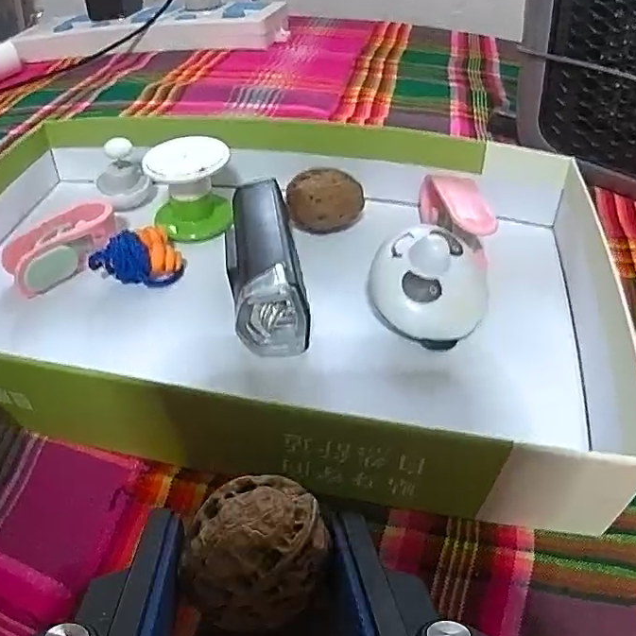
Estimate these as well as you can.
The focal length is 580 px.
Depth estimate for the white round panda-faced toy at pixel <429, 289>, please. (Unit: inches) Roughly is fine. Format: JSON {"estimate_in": 7}
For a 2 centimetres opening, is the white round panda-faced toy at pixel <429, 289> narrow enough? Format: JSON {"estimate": false}
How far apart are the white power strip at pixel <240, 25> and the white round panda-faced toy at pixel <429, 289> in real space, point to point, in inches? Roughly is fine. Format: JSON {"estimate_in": 13}
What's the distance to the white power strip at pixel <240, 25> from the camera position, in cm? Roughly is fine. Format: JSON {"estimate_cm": 39}
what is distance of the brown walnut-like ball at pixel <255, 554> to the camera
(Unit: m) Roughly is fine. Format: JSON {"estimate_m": 0.10}
